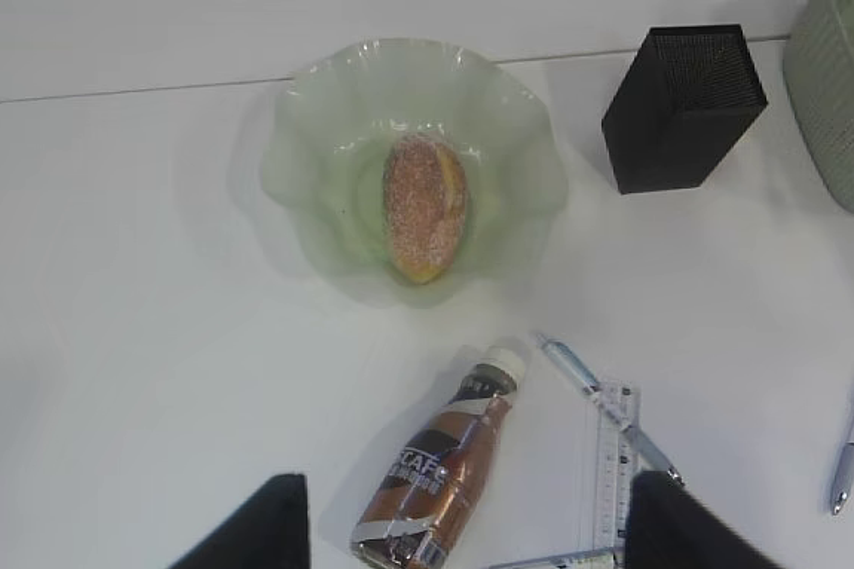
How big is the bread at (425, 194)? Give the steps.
Physical size ≈ 10.7 cm
Edge pixels: (425, 135), (425, 283)
Apparent size = 283 - 135 = 148 px
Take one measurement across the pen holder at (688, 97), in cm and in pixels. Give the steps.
Physical size ≈ 12.5 cm
Edge pixels: (606, 113), (765, 100)
Apparent size = √((765 - 606)² + (113 - 100)²) = 160 px
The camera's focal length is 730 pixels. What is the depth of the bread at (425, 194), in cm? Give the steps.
Distance from the camera = focal length × physical size / apparent size = 730 × 10.7 / 148 = 52.8 cm
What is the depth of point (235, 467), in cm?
48.6
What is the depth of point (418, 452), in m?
0.456
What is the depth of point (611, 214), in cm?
59.4
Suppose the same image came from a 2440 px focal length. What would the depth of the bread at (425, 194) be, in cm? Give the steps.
Distance from the camera = focal length × physical size / apparent size = 2440 × 10.7 / 148 = 176.4 cm
